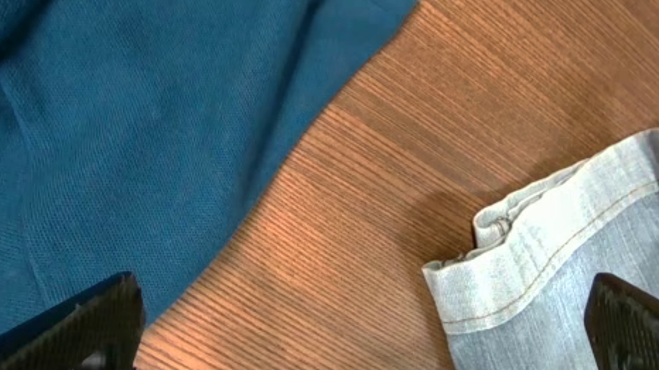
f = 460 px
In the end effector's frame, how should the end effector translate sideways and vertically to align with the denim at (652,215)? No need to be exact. right: 161 millimetres, down: 82 millimetres
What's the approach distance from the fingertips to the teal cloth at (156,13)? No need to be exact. about 105 millimetres
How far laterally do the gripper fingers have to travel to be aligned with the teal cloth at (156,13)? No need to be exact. left: 80 millimetres
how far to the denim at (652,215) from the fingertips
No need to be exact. about 229 millimetres
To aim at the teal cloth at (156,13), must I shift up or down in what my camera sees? up
